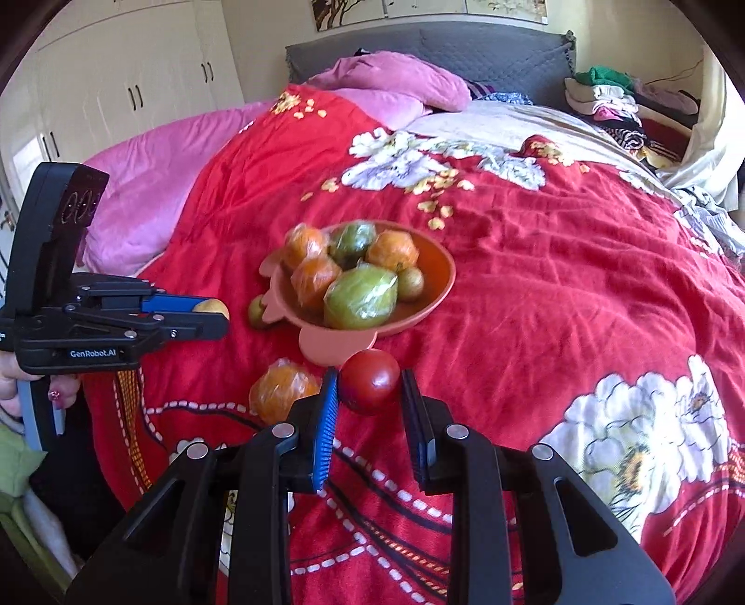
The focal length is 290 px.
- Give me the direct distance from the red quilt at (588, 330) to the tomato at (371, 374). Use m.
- around 0.14 m
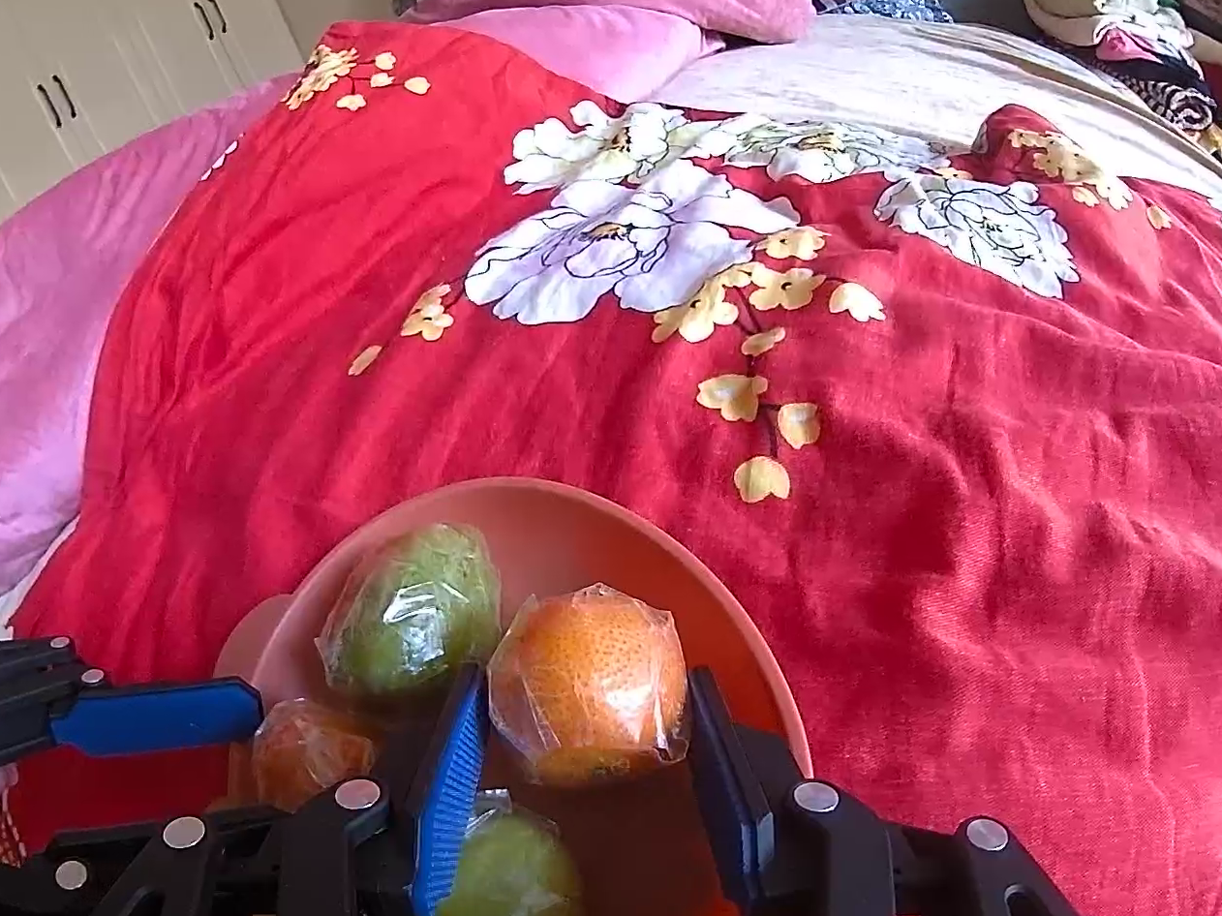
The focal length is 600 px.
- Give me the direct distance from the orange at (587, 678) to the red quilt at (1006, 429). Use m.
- around 0.14 m
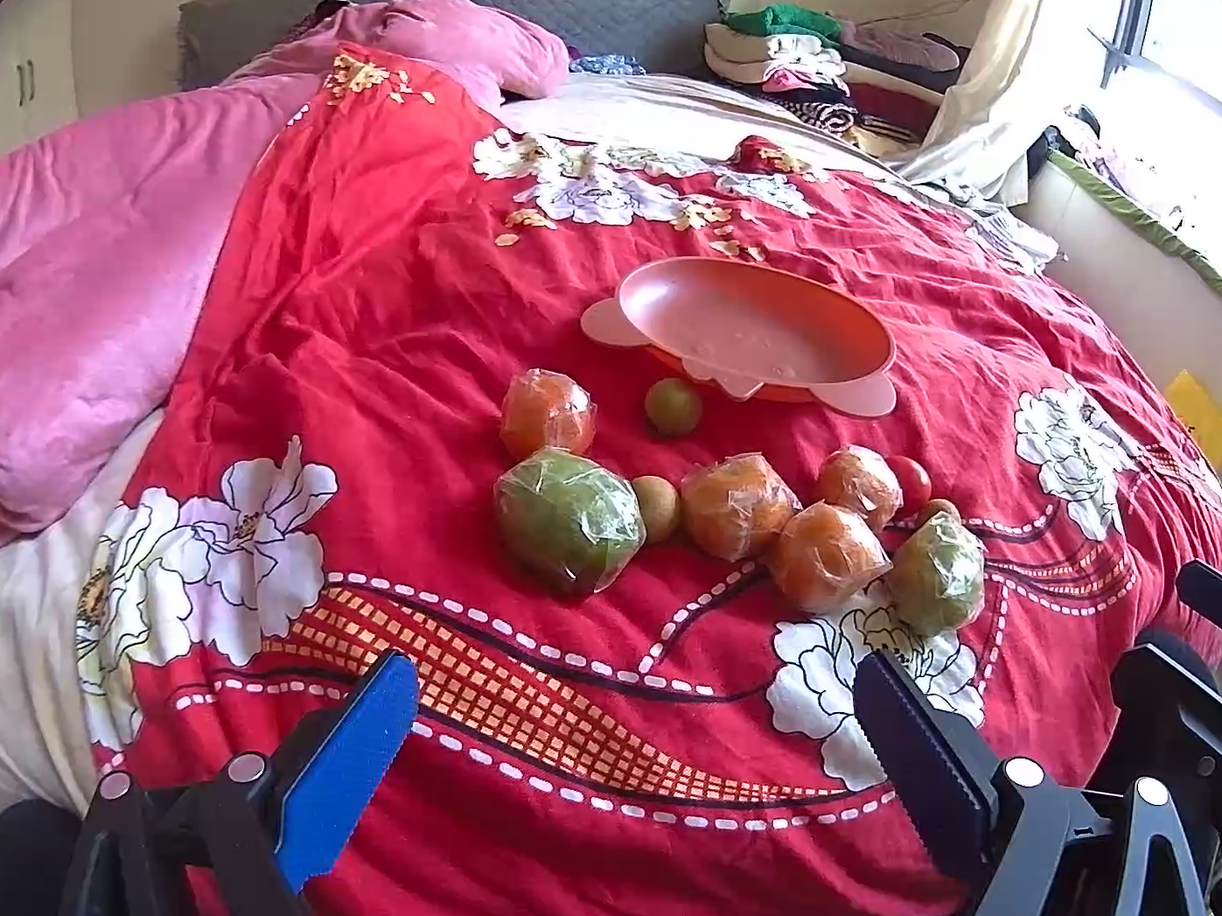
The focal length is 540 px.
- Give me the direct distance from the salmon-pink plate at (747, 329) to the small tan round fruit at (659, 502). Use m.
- around 0.15 m
